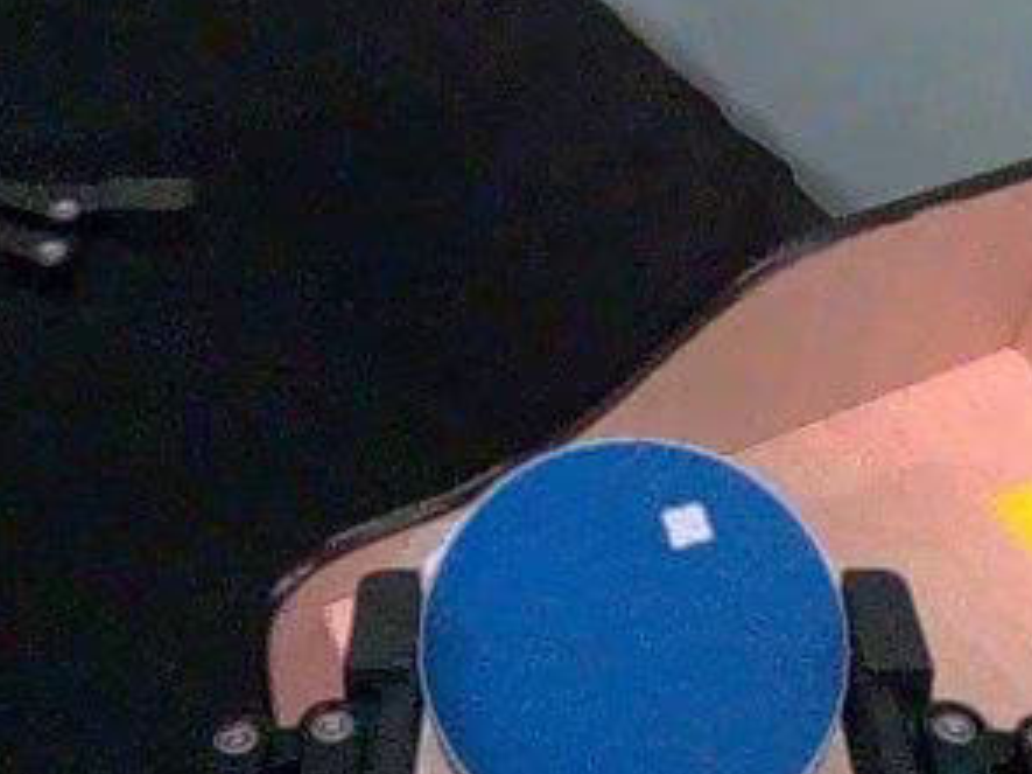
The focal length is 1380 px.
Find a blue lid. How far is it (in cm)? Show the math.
Position in the image: (631, 646)
Endpoints: (421, 647), (848, 647)
Span in the image = 848 - 421 = 427 px
True span: about 4.7 cm
Depth = focal length * true span / span in the image = 1380 * 4.7 / 427 = 15.2 cm
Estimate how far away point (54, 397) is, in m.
0.403
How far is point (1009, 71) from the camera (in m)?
0.414
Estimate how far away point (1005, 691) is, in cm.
25.4
